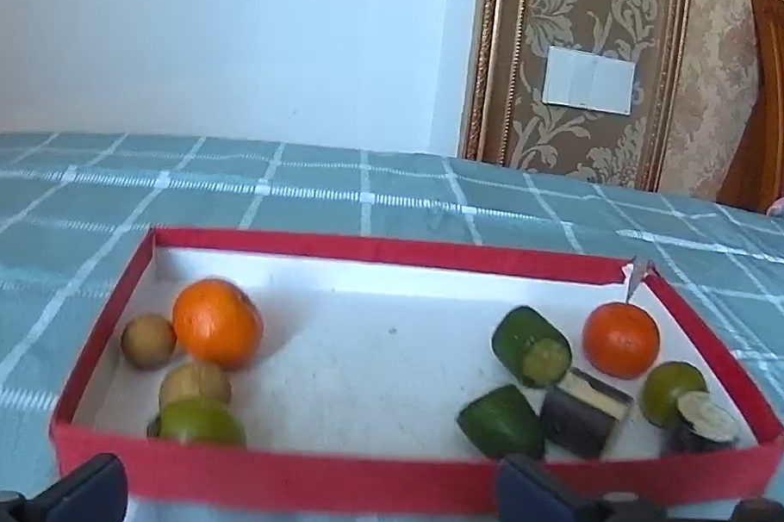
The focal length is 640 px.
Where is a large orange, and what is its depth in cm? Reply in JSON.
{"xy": [217, 322], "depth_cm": 27.9}
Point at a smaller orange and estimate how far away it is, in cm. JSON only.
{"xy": [619, 333], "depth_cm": 31.0}
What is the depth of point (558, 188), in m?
0.641
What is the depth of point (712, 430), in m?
0.233
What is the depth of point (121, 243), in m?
0.430
